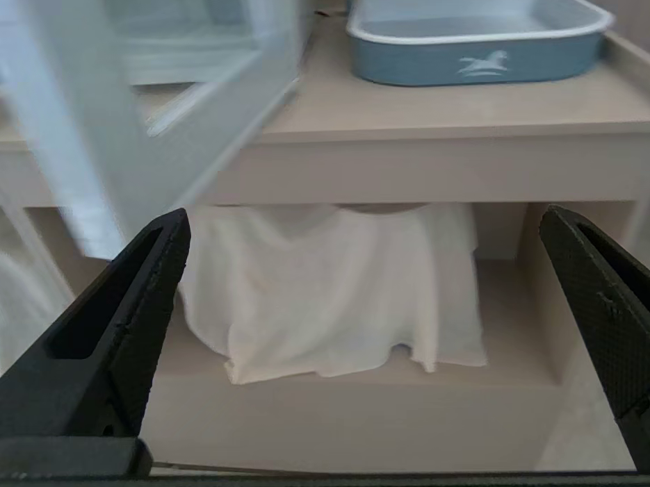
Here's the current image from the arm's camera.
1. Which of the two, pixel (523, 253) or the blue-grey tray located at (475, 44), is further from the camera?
pixel (523, 253)
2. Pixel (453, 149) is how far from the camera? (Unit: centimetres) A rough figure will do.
51
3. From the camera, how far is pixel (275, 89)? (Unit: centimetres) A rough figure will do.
55
